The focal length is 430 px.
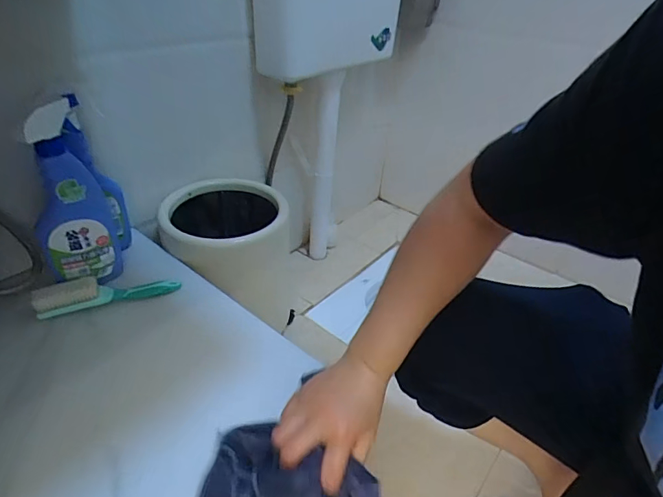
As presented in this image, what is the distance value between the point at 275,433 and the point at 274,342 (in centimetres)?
16.2

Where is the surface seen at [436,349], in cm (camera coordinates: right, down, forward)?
(12.6, 12.1, 51.6)

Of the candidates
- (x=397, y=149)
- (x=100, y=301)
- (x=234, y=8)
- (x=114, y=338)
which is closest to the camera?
(x=114, y=338)

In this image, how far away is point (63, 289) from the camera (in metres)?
0.61

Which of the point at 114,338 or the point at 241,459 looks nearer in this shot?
the point at 241,459

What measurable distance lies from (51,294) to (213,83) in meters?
0.48

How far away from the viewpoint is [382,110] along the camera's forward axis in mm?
1207

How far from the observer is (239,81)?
832mm

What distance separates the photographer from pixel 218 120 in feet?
3.03

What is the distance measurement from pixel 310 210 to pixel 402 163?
1.324ft

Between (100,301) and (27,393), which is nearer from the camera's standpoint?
(27,393)

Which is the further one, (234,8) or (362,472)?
(234,8)

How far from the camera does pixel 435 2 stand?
43.92 inches

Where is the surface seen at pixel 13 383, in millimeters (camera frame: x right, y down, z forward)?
(-381, 162, 515)

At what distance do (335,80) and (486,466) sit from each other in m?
0.82

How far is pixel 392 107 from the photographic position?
1221 mm

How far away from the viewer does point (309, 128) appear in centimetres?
102.6

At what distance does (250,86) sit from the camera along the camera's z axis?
851 mm

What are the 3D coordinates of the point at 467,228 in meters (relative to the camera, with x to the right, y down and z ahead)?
(0.132, -0.020, 0.416)

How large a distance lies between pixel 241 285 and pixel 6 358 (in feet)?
1.63

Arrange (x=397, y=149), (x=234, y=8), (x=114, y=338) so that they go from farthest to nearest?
(x=397, y=149), (x=234, y=8), (x=114, y=338)

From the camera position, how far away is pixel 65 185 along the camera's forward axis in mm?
573

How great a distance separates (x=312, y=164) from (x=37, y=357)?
74.6cm
